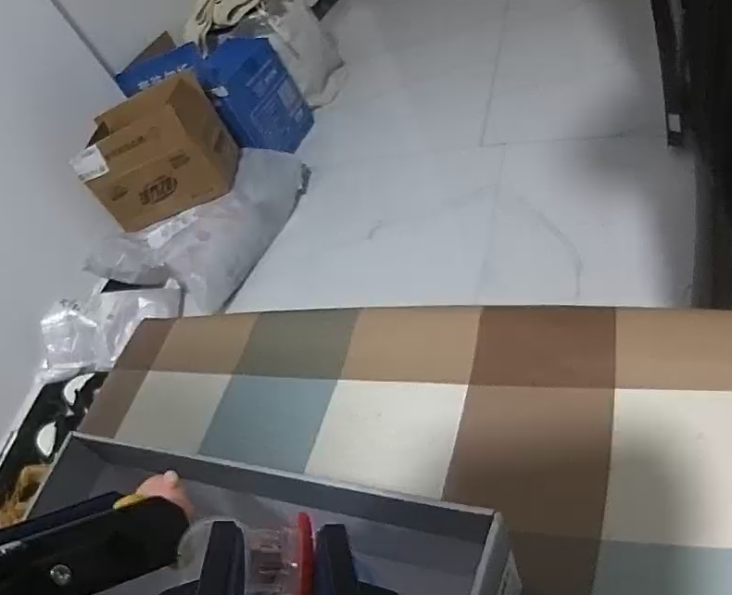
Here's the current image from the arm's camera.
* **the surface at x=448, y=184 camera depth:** 105.7 cm.
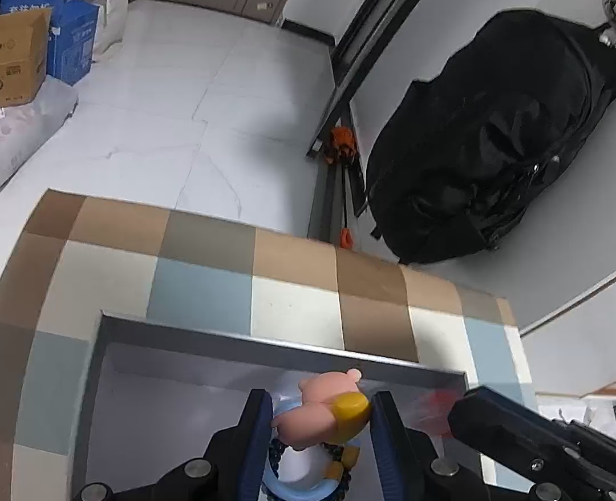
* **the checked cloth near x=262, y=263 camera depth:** 23.7 cm.
